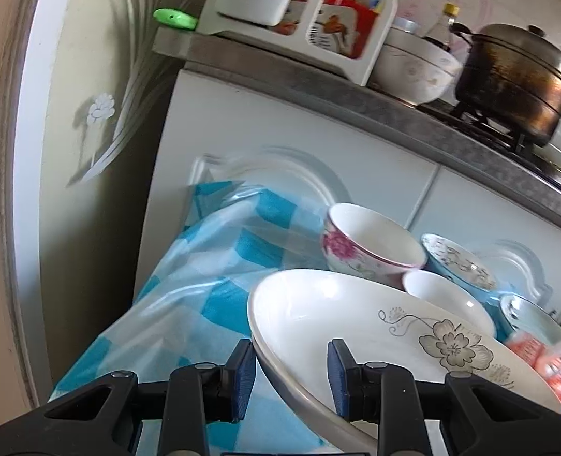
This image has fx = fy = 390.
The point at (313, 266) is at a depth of 0.403 m.
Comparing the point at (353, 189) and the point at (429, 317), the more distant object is the point at (353, 189).
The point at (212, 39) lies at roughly 0.431 m from the camera.
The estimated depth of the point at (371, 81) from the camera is 0.484 m.
